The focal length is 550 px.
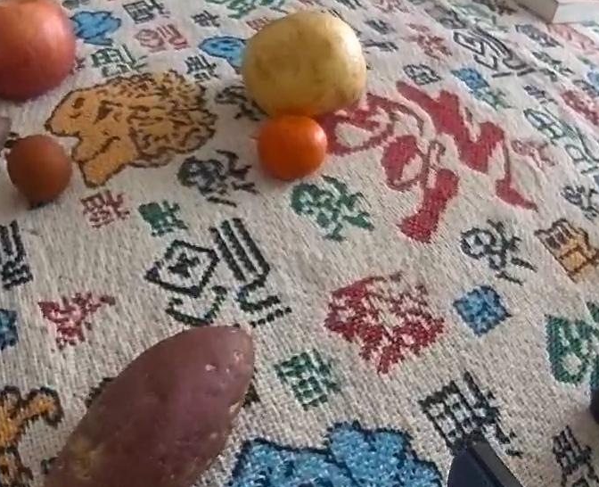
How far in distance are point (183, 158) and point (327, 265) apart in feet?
0.312

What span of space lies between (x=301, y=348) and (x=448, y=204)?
116mm

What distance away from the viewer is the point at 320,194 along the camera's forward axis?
26.3 cm

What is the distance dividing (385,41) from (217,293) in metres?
0.246

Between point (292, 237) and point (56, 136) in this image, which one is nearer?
point (292, 237)

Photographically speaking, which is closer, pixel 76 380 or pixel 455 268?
pixel 76 380

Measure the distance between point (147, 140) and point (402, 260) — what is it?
14.2 centimetres

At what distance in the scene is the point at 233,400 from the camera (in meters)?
0.157

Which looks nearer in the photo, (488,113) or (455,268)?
(455,268)

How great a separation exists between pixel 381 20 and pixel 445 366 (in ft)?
0.986

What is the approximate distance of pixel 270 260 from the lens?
0.759 feet

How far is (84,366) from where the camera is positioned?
7.41 inches

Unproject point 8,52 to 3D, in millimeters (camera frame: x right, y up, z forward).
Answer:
(-159, 112, 265)

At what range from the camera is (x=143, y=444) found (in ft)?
0.458

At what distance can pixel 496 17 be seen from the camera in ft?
1.477

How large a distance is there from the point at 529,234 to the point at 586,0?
380 millimetres

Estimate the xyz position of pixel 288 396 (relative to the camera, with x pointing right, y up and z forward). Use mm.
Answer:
(-3, -54, 191)

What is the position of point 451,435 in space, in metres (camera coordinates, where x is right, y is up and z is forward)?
(0.057, -0.068, 0.188)

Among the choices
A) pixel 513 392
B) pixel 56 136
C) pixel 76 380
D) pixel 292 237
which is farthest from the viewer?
pixel 56 136

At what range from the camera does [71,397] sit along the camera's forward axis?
7.03 inches

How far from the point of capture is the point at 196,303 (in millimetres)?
213

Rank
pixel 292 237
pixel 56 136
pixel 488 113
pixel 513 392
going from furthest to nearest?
pixel 488 113, pixel 56 136, pixel 292 237, pixel 513 392

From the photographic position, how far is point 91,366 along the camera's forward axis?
0.189m
